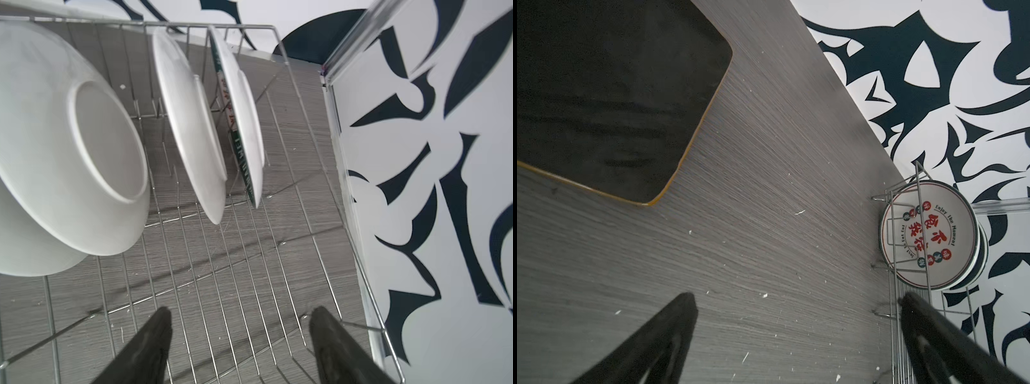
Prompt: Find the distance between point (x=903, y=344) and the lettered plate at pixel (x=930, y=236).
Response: about 26.6 cm

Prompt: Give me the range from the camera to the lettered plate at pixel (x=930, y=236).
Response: about 39.5 cm

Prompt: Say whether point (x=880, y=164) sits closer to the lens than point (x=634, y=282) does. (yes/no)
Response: no

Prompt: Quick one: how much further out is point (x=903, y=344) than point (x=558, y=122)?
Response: about 32.4 cm

